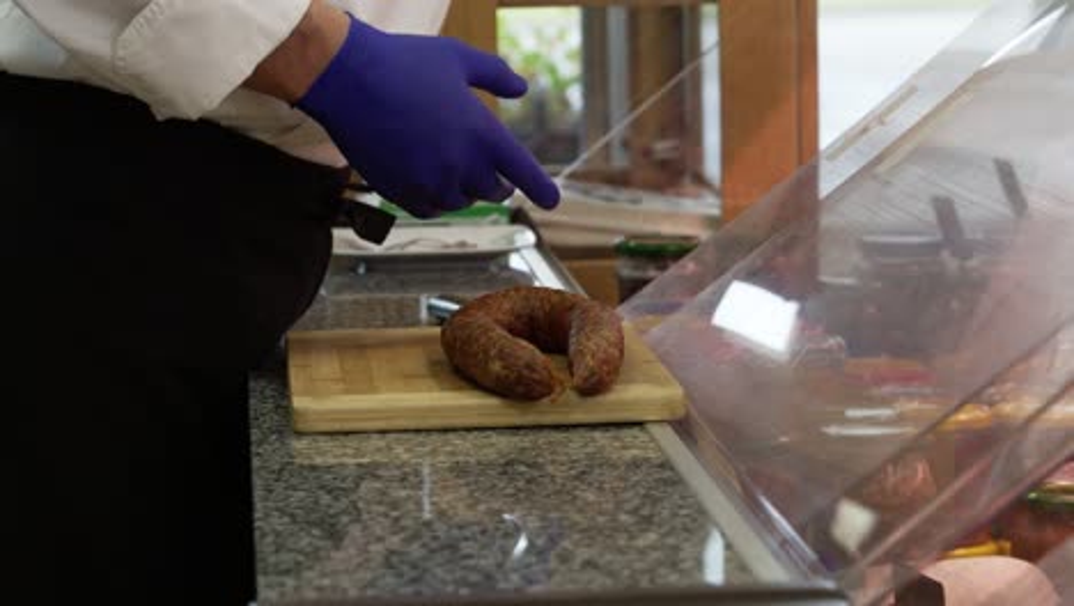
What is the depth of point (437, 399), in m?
1.428
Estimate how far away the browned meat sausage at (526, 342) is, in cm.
148.2
